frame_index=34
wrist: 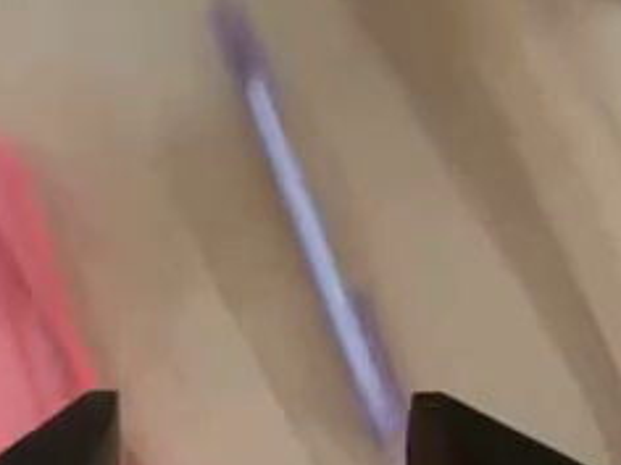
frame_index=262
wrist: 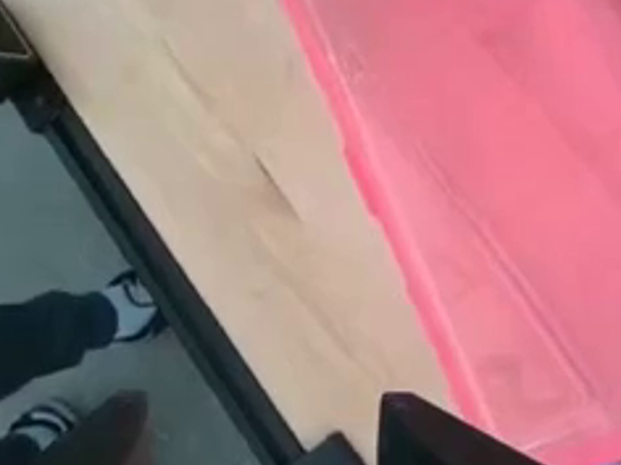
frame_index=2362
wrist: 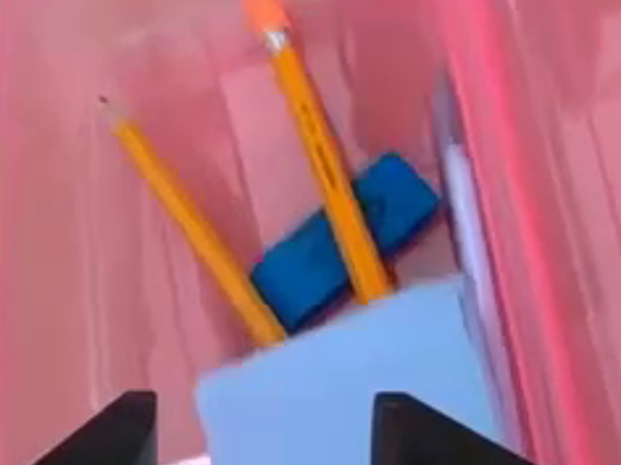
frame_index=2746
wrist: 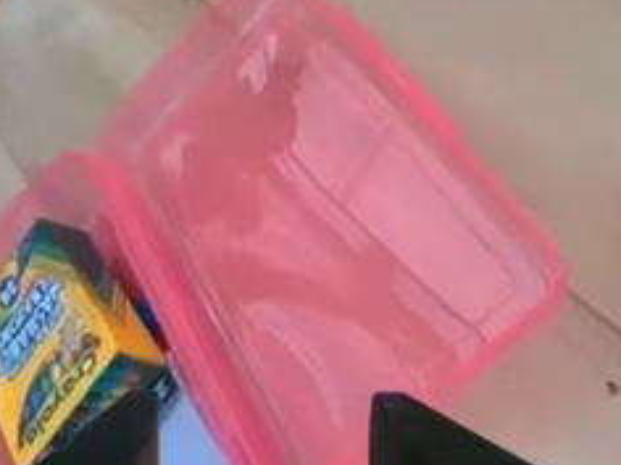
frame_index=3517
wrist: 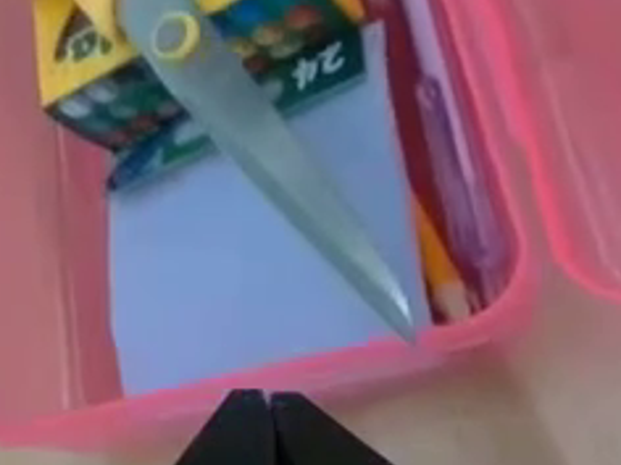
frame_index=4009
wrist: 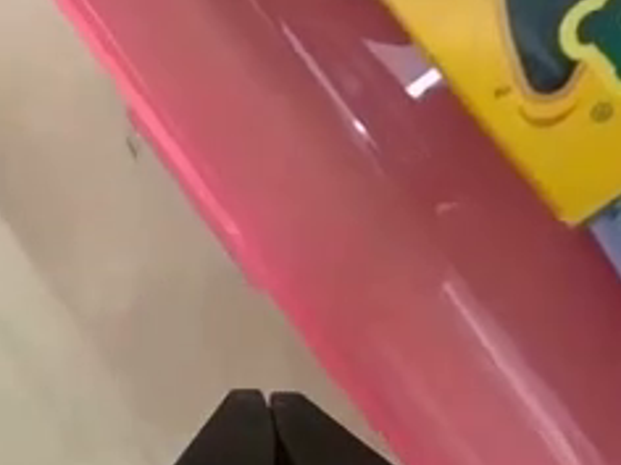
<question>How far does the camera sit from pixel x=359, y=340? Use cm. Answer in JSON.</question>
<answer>{"result_cm": 12.0}</answer>
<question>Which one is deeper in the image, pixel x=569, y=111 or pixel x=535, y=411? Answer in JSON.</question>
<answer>{"result": "pixel x=535, y=411"}</answer>
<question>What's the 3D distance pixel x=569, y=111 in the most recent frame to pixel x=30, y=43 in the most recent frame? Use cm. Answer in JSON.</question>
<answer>{"result_cm": 8.5}</answer>
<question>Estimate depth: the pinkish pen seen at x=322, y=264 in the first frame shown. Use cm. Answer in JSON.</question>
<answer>{"result_cm": 24.3}</answer>
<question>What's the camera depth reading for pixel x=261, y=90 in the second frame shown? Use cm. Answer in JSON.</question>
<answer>{"result_cm": 35.1}</answer>
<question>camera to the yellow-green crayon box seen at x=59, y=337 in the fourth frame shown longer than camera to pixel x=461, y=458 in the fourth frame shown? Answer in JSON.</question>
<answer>{"result": true}</answer>
